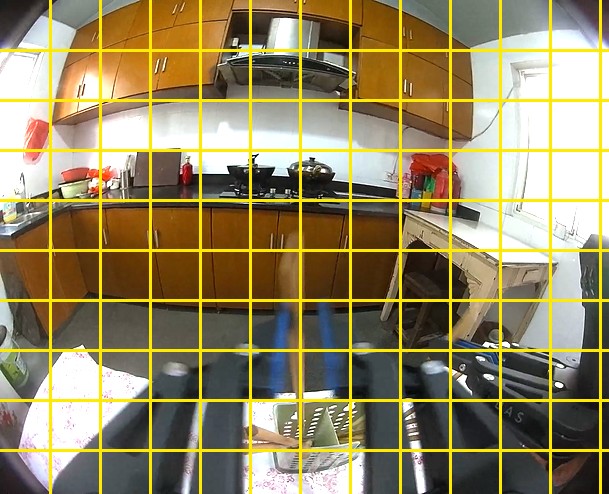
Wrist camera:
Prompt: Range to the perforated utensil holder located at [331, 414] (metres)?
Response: 0.24 m

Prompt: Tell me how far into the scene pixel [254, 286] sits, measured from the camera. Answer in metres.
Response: 1.42 m

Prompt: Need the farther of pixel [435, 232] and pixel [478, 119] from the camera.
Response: pixel [478, 119]

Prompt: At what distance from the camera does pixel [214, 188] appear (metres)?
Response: 1.49 m

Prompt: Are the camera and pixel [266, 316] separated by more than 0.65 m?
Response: yes

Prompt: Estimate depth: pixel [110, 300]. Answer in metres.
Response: 1.29 m

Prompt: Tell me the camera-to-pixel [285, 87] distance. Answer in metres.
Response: 1.47 m

